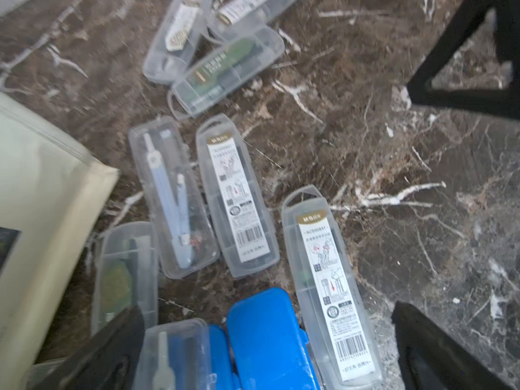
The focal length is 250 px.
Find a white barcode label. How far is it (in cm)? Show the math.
Pixel: (249, 238)
Endpoints: (216, 136), (256, 258)
Span in the image = sqrt((256 - 216)^2 + (258 - 136)^2) = 128 px
Real span ≈ 10.7 cm
Depth = focal length * real span / span in the image = 250 * 10.7 / 128 = 20.9 cm
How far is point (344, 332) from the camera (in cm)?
18.0
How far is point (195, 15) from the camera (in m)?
0.287
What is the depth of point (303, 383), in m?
0.171
